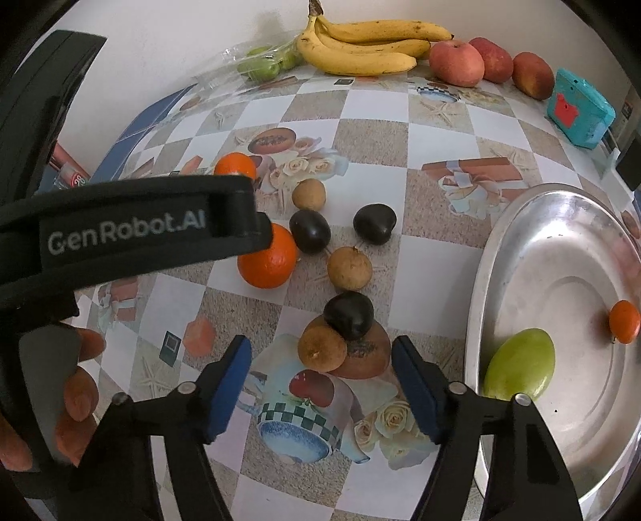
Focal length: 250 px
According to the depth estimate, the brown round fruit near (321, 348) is 12.0 centimeters from the camera.
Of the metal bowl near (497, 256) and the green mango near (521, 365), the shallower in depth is the green mango.
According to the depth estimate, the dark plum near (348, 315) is 12.5 centimeters from the camera.
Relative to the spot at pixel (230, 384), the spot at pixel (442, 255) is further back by 5.8 centimeters.
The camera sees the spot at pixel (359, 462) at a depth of 11.1 centimeters.
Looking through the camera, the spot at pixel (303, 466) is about 11.6 centimeters away.
